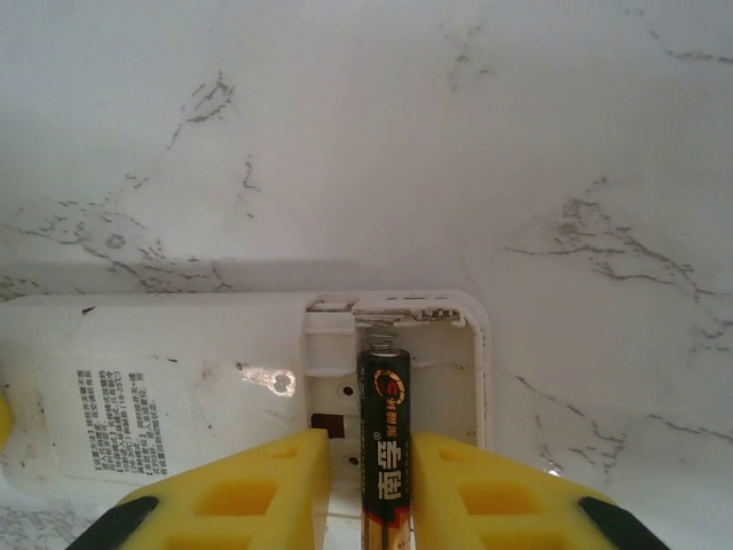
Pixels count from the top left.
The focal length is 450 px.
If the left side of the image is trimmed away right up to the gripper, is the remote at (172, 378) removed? yes
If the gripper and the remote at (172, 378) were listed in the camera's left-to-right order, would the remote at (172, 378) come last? no
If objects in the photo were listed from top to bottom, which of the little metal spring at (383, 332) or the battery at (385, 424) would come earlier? the little metal spring
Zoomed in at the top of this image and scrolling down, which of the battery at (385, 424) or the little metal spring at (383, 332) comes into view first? the little metal spring
